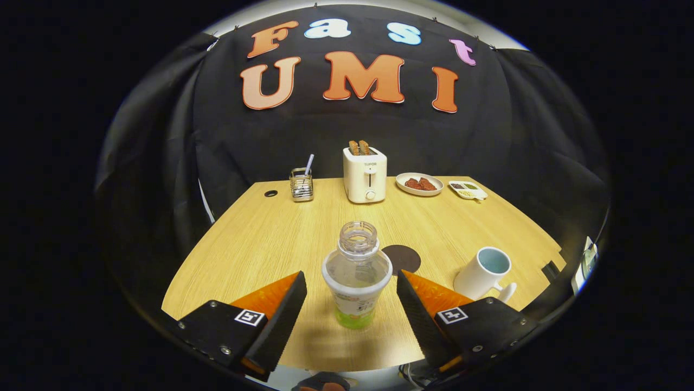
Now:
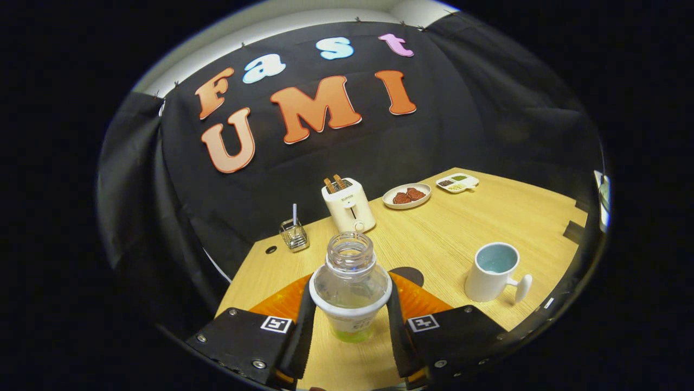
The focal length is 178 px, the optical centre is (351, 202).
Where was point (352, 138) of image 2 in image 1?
[387, 114]
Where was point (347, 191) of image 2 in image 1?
[371, 158]
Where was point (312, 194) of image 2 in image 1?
[330, 151]
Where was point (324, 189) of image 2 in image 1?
[346, 149]
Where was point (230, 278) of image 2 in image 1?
[214, 215]
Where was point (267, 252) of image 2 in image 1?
[265, 195]
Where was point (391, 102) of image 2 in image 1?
[436, 96]
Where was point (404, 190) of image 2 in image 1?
[418, 178]
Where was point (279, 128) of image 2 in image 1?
[323, 83]
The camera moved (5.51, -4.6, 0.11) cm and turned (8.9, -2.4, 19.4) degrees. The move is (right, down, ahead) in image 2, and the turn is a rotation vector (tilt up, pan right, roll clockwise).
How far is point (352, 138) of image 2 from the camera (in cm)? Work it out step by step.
Same point in image 1: (387, 114)
Lens distortion: too large to triangulate
Depth ≈ 75.8 cm
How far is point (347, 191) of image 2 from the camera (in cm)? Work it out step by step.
Same point in image 1: (371, 158)
Lens distortion: too large to triangulate
Depth ≈ 51.1 cm
